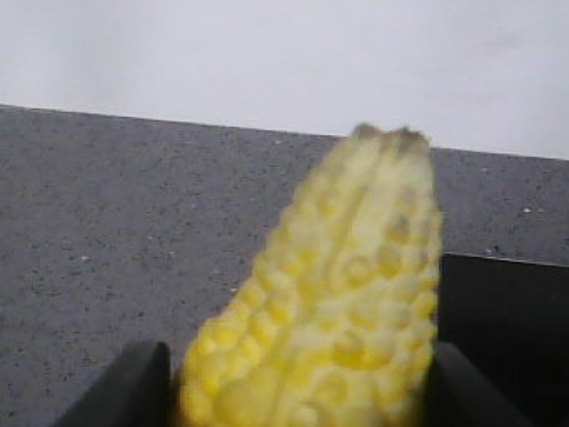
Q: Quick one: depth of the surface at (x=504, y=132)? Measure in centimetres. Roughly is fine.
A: Looks like 62 centimetres.
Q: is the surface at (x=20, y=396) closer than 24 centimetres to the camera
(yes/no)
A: no
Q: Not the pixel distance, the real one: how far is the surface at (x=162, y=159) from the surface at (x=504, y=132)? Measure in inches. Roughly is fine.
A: Around 10 inches.
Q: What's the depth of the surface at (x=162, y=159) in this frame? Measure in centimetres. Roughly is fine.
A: About 64 centimetres from the camera.
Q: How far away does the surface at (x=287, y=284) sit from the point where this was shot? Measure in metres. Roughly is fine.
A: The surface at (x=287, y=284) sits about 0.11 metres away.
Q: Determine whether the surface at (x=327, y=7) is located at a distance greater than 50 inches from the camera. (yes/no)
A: no
